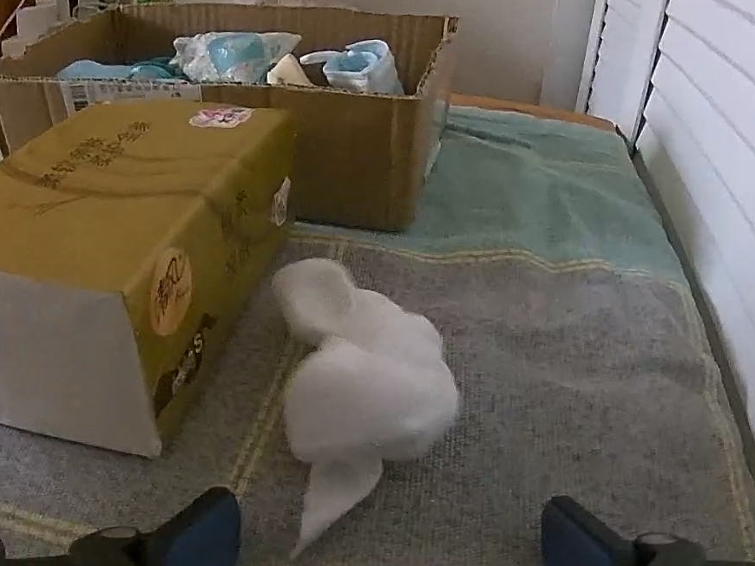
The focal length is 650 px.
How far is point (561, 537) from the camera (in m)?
0.129
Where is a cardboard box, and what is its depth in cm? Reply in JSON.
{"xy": [75, 296], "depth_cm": 13.9}
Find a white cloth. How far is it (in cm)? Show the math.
Position in the image: (373, 397)
Edge pixels: (285, 408), (457, 395)
Apparent size = √((457 − 285)² + (408 − 395)²) = 172 px
Physical size ≈ 4.2 cm
Depth = focal length × physical size / apparent size = 650 × 4.2 / 172 = 15.9 cm
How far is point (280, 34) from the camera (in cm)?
31.9
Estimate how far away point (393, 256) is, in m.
0.256
